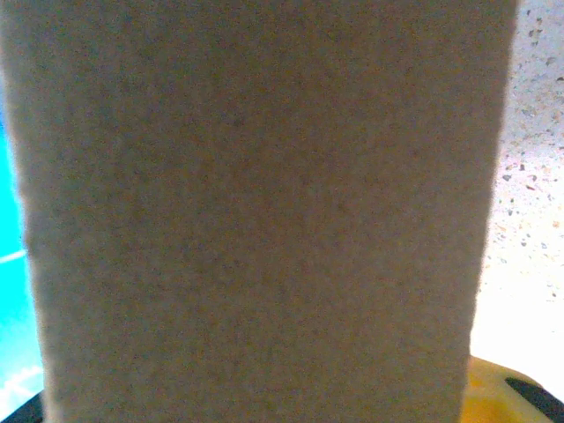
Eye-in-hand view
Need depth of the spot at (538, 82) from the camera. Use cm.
13.9 cm
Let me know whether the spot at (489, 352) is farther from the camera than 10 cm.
Yes
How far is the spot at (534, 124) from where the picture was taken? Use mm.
146 mm
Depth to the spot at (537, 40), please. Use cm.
13.4 cm
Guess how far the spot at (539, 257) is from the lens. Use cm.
16.6 cm
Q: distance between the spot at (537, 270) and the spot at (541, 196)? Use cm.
4.0 cm
